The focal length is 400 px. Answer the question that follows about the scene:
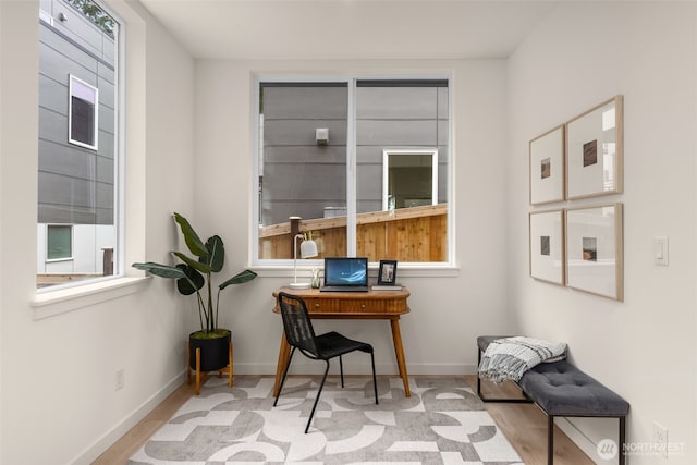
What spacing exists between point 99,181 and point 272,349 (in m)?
1.84

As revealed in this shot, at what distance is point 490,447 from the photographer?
2.22m

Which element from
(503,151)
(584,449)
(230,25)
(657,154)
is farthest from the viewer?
(503,151)

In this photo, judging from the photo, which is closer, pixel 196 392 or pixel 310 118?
pixel 196 392

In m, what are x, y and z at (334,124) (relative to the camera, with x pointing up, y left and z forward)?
(0.97, 0.12, 3.56)

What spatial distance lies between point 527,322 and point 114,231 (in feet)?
9.68

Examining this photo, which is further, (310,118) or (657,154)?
(310,118)

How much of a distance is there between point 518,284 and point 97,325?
288cm

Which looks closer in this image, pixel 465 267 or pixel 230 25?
pixel 230 25

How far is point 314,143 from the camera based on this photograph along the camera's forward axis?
3559 millimetres

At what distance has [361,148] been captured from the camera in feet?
11.6

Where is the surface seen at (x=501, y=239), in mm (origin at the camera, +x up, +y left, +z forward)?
(-56, -1303, 3369)

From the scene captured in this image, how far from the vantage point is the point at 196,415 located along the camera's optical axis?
260cm

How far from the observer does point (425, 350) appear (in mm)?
3369

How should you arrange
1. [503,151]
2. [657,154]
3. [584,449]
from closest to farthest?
1. [657,154]
2. [584,449]
3. [503,151]

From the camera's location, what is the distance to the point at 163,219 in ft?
9.36

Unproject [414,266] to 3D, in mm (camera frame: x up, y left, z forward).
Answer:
(-292, -569, 3420)

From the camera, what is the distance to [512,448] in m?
2.21

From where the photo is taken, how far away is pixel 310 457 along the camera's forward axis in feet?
6.94

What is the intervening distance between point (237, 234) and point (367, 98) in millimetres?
1667

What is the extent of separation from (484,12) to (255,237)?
246 cm

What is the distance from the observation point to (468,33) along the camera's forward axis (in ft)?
9.57

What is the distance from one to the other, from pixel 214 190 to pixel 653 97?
299 cm
